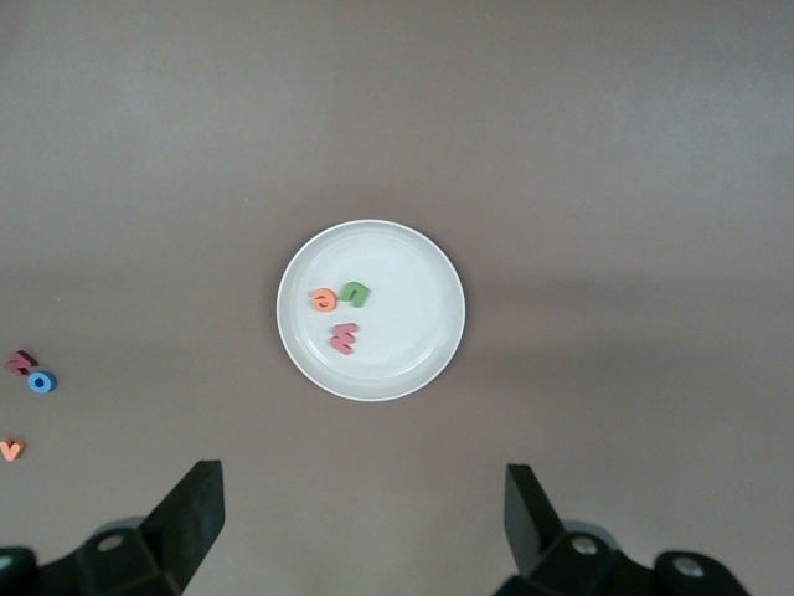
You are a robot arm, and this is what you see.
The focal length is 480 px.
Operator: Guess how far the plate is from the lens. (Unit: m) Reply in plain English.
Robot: Looks like 0.531 metres.
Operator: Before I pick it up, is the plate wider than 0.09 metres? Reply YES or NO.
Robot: YES
